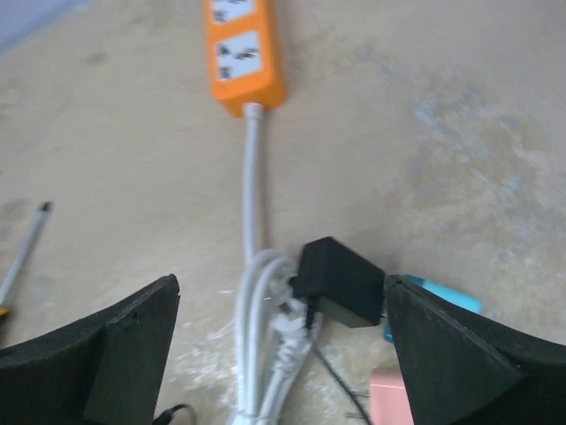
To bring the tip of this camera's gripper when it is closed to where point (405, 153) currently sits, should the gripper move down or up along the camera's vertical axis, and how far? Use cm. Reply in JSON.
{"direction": "up", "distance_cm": 6.8}

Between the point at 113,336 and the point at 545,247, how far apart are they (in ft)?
0.781

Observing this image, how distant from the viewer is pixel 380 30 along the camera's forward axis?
0.285 metres

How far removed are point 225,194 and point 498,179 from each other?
0.621 ft

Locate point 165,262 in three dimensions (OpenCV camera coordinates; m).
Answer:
(-0.091, 0.039, 0.300)

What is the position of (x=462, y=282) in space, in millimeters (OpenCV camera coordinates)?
(111, 43, 235)

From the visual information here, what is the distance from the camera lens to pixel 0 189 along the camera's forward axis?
1.219ft

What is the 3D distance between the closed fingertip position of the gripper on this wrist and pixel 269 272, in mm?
88

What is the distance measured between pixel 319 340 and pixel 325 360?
13 mm

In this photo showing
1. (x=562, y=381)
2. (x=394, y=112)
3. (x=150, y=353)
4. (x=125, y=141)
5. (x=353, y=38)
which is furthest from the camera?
(x=125, y=141)

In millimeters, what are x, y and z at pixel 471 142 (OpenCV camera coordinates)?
(124, -45, 250)

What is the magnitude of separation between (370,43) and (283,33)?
0.237ft

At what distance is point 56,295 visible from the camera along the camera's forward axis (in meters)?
0.326

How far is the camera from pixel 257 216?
0.934ft

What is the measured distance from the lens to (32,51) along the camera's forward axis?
0.398 metres

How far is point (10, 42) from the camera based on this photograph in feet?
1.389

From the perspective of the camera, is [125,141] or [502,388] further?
[125,141]

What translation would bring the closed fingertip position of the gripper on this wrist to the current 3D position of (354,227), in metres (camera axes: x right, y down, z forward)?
(0.049, -0.018, 0.114)

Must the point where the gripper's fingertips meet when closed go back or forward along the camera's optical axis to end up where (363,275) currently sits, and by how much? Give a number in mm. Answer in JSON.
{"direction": "forward", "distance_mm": 65}

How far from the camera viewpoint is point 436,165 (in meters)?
0.254

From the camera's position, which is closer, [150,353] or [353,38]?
[150,353]

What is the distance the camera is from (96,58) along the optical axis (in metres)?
0.367

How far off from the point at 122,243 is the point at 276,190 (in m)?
0.138

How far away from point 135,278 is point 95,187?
9.3 cm

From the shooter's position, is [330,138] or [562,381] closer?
[562,381]

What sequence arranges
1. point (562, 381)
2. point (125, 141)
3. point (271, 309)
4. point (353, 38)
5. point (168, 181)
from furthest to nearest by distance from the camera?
point (125, 141)
point (168, 181)
point (353, 38)
point (271, 309)
point (562, 381)

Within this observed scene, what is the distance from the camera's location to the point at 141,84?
1.130 feet
